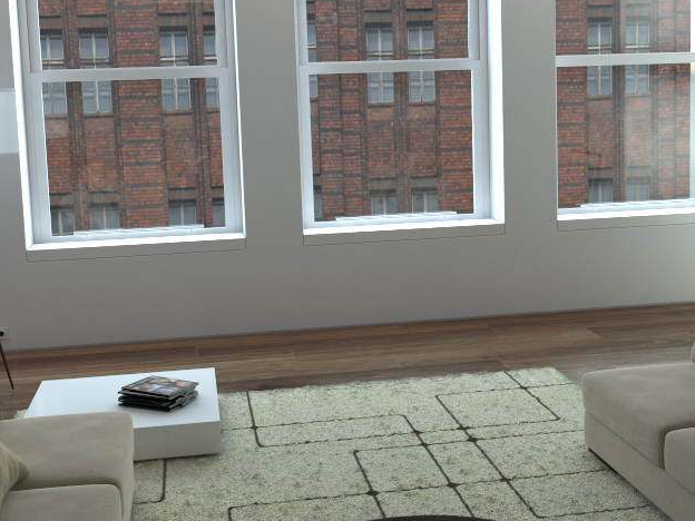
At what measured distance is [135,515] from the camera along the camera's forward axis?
12.9 ft

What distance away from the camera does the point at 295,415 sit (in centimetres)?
507

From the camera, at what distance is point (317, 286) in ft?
22.6

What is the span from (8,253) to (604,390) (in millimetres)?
4096

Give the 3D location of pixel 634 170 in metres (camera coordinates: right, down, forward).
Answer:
(2.19, -0.68, 7.49)

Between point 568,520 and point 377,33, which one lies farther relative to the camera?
point 377,33

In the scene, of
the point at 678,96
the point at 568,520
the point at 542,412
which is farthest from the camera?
the point at 678,96

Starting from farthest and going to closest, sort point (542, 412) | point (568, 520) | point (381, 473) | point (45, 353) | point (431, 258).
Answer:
point (431, 258) > point (45, 353) > point (542, 412) > point (381, 473) > point (568, 520)

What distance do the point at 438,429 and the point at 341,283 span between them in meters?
2.27

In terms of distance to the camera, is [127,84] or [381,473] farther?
[127,84]

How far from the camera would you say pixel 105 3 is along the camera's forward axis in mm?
6715

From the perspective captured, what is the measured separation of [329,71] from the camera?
6.99 meters

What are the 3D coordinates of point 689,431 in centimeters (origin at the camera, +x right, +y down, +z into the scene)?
(124, 62, 361)

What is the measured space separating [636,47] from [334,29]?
7.58 feet

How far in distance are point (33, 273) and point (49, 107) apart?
45.1 inches

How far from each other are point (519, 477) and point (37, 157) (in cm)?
417

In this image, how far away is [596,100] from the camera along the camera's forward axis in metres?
7.36

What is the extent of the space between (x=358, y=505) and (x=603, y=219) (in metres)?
3.89

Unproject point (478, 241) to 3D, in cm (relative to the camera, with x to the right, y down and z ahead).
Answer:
(93, -14, 703)

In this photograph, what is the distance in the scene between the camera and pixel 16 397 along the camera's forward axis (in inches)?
221

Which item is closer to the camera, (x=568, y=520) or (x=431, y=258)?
(x=568, y=520)

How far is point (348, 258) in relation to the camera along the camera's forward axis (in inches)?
272

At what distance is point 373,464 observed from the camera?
4366mm
